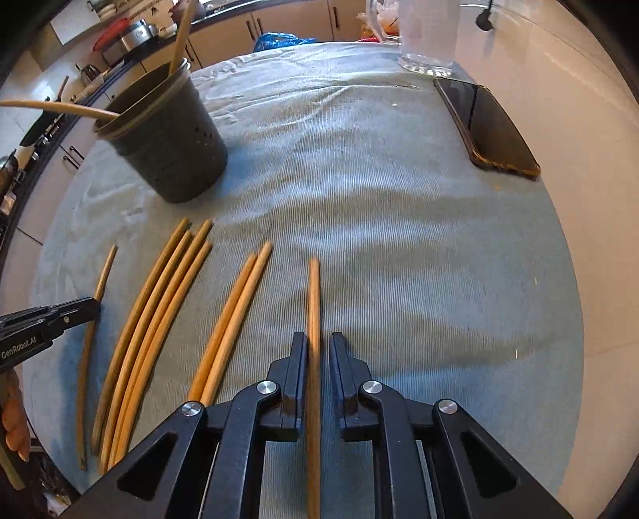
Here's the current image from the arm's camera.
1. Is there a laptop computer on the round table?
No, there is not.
2. How far is the dark phone near column 495, row 127 away from the grey-green cloth near column 399, row 239 (inches)? Round it.
7 inches
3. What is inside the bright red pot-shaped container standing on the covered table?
The container is dark grey, not red; it holds sticks.
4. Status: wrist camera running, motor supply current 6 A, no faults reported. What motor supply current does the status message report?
The status message reports a motor supply current of 6 A.
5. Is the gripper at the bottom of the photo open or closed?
The gripper is open.
